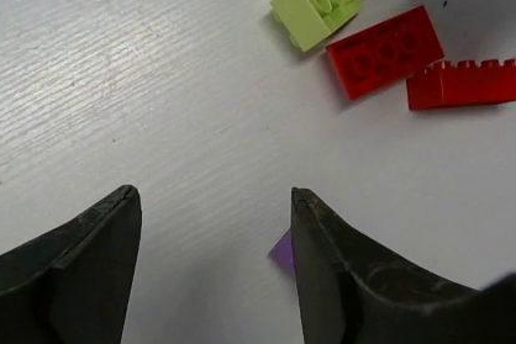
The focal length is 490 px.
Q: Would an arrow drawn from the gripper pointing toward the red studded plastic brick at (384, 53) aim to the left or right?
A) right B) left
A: A
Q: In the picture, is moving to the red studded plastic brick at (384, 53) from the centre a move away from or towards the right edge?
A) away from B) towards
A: B
